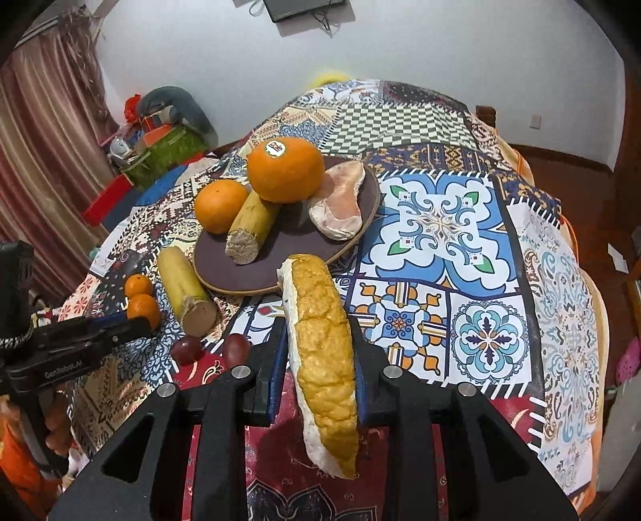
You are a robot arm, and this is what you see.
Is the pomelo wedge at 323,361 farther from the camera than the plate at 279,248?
No

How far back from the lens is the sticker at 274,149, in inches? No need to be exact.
7 inches

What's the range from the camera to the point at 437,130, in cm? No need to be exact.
33 centimetres

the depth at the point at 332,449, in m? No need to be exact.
0.07 metres

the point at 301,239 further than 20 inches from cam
No

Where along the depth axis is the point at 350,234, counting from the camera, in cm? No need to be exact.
17 centimetres

